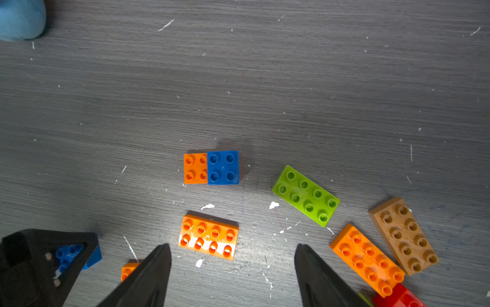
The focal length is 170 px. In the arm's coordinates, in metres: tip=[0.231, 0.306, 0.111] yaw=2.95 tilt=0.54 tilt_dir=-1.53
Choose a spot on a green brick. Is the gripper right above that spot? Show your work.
Green brick: at (295, 188)
Going straight down, the gripper lands at: (251, 209)
Gap right in the picture ~ 0.046 m
Gap up in the picture ~ 0.024 m
Picture right, in the arm's axes = (cos(yaw), sin(yaw)) = (cos(2.95), sin(2.95)) = (-0.982, 0.190)
Picture up, in the arm's axes = (-sin(yaw), cos(yaw)) = (-0.190, -0.982)
Move = gap right * picture right + gap up * picture up = 0.046 * (-0.982, 0.190) + 0.024 * (-0.190, -0.982) = (-0.050, -0.015) m
New position = tip + move = (0.231, 0.306) + (-0.050, -0.015) = (0.181, 0.291) m
Length of the move = sqrt((-0.050)**2 + (-0.015)**2) = 0.052 m
Lined up (within 0.02 m)? 0.052 >= 0.02, so no
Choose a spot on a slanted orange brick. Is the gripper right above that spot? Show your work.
Slanted orange brick: at (351, 245)
Going straight down, the gripper lands at: (251, 209)
Gap right in the picture ~ 0.101 m
Gap up in the picture ~ -0.028 m
Picture right, in the arm's axes = (cos(yaw), sin(yaw)) = (cos(2.95), sin(2.95)) = (-0.982, 0.190)
Picture up, in the arm's axes = (-sin(yaw), cos(yaw)) = (-0.190, -0.982)
Move = gap right * picture right + gap up * picture up = 0.101 * (-0.982, 0.190) + (-0.028) * (-0.190, -0.982) = (-0.094, 0.047) m
New position = tip + move = (0.231, 0.306) + (-0.094, 0.047) = (0.137, 0.353) m
Length of the move = sqrt((-0.094)**2 + 0.047**2) = 0.105 m
Lined up (within 0.02 m)? 0.105 >= 0.02, so no
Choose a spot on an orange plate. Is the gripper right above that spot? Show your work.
Orange plate: at (194, 160)
Going straight down, the gripper lands at: (251, 209)
Gap right in the picture ~ -0.061 m
Gap up in the picture ~ 0.050 m
Picture right, in the arm's axes = (cos(yaw), sin(yaw)) = (cos(2.95), sin(2.95)) = (-0.982, 0.190)
Picture up, in the arm's axes = (-sin(yaw), cos(yaw)) = (-0.190, -0.982)
Move = gap right * picture right + gap up * picture up = -0.061 * (-0.982, 0.190) + 0.050 * (-0.190, -0.982) = (0.050, -0.061) m
New position = tip + move = (0.231, 0.306) + (0.050, -0.061) = (0.281, 0.245) m
Length of the move = sqrt(0.050**2 + (-0.061)**2) = 0.079 m
Lined up (within 0.02 m)? 0.079 >= 0.02, so no
